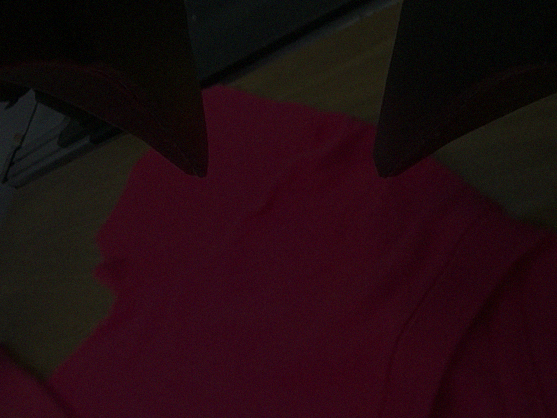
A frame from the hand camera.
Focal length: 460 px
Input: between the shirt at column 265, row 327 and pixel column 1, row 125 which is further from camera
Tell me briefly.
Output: Pixel column 1, row 125.
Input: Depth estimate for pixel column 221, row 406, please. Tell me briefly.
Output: It's about 22.4 cm away.
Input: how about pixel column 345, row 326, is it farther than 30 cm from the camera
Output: No
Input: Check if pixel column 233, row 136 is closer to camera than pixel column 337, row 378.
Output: No
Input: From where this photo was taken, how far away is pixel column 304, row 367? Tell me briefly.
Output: I'd say 19.8 cm.
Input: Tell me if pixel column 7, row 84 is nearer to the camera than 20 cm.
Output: No
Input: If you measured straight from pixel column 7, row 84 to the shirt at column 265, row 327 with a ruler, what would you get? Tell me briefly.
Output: Around 39.0 cm.
